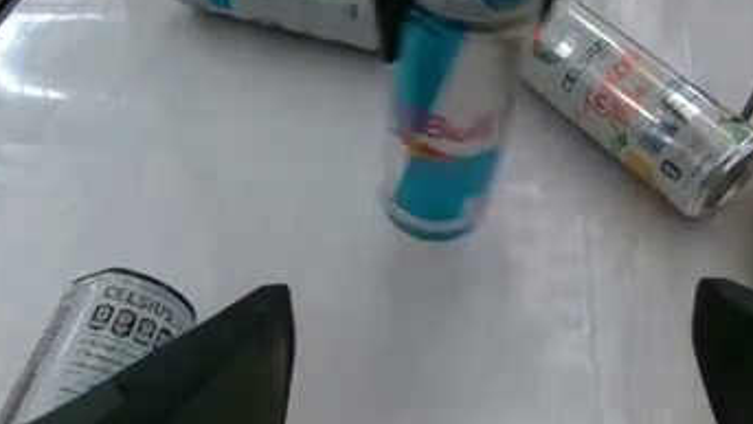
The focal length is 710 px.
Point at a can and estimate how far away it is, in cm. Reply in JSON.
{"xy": [655, 119], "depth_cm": 36.9}
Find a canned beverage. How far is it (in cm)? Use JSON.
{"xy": [464, 51], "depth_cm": 25.6}
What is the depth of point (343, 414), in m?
0.31
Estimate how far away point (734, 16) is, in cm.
51.1
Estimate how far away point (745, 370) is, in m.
0.09
